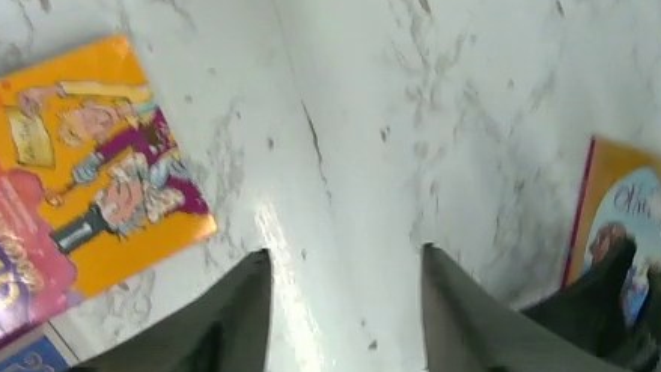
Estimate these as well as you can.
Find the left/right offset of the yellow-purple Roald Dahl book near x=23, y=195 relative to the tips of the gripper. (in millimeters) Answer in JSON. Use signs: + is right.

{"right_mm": -175}

